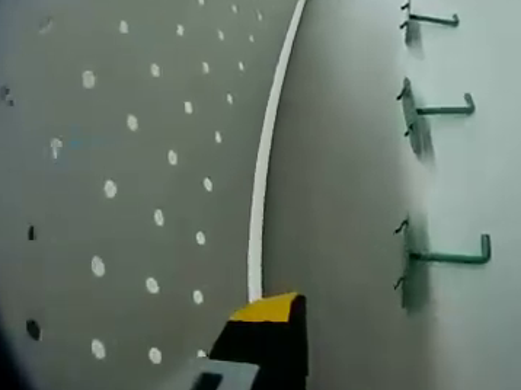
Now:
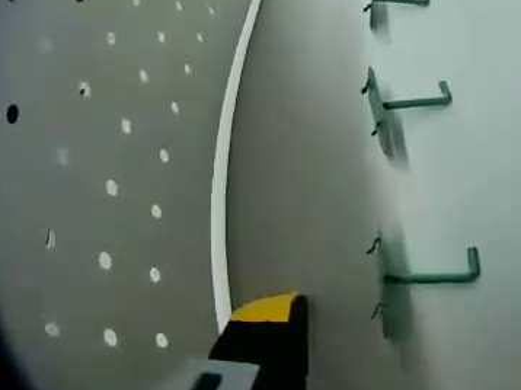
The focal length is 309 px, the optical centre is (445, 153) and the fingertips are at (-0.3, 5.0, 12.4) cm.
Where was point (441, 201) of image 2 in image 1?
[461, 194]
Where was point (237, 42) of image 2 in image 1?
[281, 50]
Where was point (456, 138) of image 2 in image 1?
[477, 143]
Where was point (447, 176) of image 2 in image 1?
[467, 174]
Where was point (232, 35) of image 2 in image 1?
[274, 42]
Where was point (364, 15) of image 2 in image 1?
[400, 31]
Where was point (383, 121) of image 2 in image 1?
[414, 124]
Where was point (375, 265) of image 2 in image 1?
[400, 243]
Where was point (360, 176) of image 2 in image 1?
[391, 172]
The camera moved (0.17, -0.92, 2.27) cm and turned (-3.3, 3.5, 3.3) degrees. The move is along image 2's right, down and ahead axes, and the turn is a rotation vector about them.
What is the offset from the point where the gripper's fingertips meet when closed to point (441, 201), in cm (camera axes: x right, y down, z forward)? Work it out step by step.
In image 1: (461, 194)
Lens distortion: small
Corrected for the turn = (461, 194) rotated by (3.3, -3.5, -3.3) degrees = (444, 176)
Disparity in y = 176 - 201 = -25 px
Pixels from centre = 176 - 153 = 23 px
Depth = (focal length · move down - pixels from centre · move ahead) / disparity = (309 · (-0.92) - 23 · 2.27) / (-25) = (-284.28 - 52.21) / (-25) = -336.49 / (-25) = 13.5 cm
Right of the camera = (x - centre x) · depth / focal length = (441 - 445) · 13.5 / 309 = -0.2 cm
Down from the camera = (y - centre y) · depth / focal length = (201 - 153) · 13.5 / 309 = 2.1 cm
From the fingertips = (right, down, depth) - fingertips = (-0.2, 2.1, 13.5) - (-0.3, 5.0, 12.4) = (0.1, -2.9, 1.1) cm
Between the fingers? no
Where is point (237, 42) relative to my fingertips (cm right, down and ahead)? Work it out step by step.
In image 1: (281, 50)
Lens distortion: too large to triangulate
Depth ≈ 17.6 cm
Right of the camera ≈ -15.0 cm
Down from the camera ≈ -8.0 cm
From the fingertips = (right, down, depth) - fingertips = (-15.0, -8.0, 17.6) - (-0.3, 5.0, 12.4) = (-14.7, -13.0, 5.2) cm
Between the fingers? no
